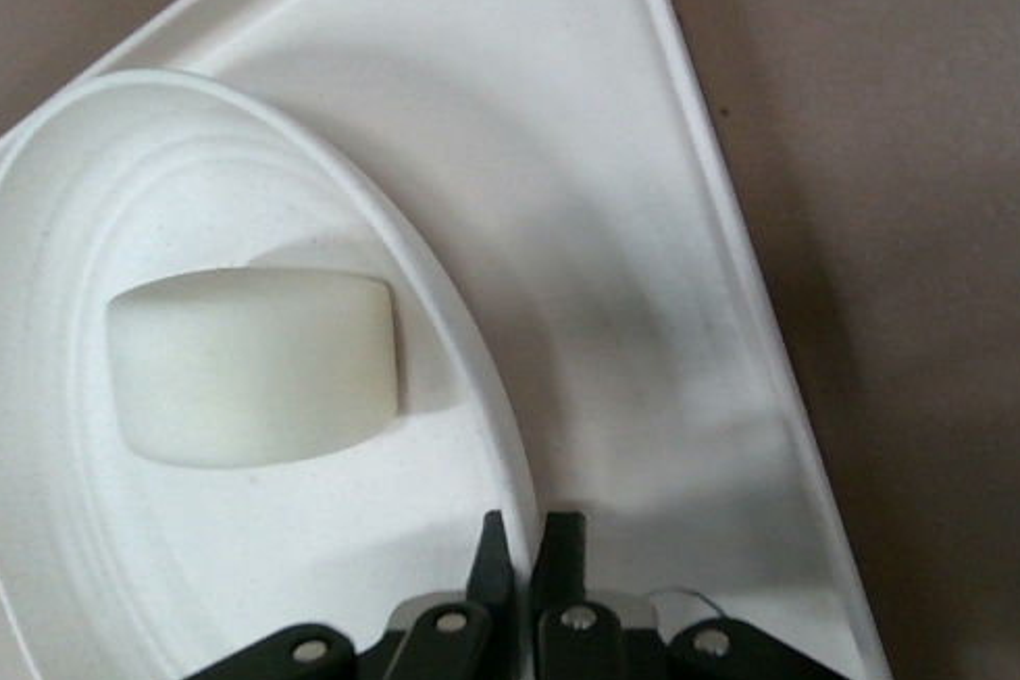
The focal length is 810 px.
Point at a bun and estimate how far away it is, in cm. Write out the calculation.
Position in the image: (252, 364)
Edges: (110, 379), (396, 353)
Size in pixels = √((396 − 110)² + (379 − 353)²) = 287 px
True size ≈ 5.7 cm
Distance from the camera = focal length × true size ÷ size in pixels = 810 × 5.7 ÷ 287 = 16.1 cm
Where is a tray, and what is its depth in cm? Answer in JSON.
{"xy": [542, 73], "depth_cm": 16.1}
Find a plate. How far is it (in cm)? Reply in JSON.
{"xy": [21, 448], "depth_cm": 23.4}
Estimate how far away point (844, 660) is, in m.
0.15
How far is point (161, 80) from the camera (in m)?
0.18
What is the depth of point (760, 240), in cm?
14.6
